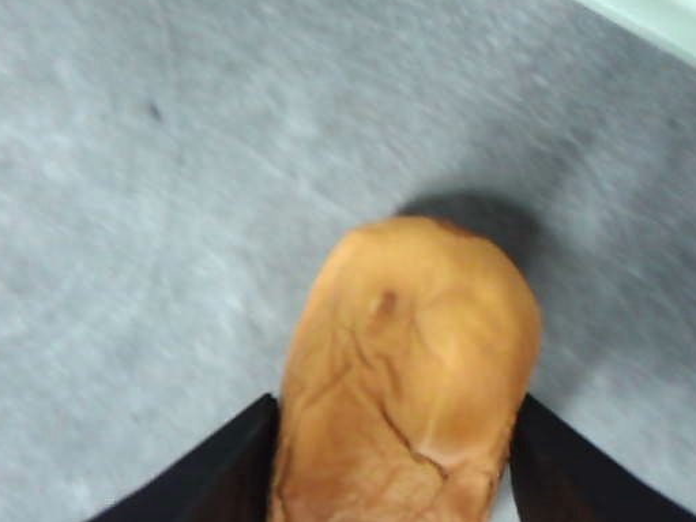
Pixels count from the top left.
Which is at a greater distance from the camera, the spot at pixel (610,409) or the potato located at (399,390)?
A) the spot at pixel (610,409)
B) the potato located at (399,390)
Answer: A
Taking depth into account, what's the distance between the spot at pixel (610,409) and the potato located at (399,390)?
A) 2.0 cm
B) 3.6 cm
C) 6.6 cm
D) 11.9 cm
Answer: C
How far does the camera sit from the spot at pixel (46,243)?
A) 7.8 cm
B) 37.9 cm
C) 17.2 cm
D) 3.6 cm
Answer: C
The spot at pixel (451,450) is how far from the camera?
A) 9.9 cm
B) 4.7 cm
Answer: A
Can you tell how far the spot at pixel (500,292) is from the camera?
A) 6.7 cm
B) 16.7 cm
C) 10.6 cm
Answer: C
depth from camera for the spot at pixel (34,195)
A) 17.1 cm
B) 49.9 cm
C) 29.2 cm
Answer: A
